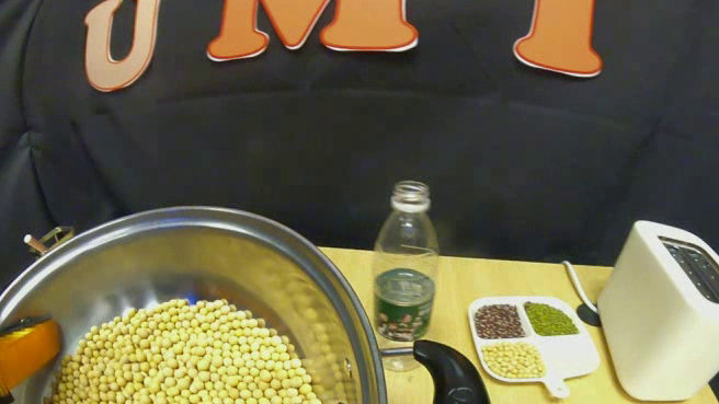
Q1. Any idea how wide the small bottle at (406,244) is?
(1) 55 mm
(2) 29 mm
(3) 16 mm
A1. 1

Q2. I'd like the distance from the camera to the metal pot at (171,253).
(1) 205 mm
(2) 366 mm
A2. 1

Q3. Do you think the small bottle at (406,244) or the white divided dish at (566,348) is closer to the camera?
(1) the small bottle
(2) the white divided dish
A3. 1

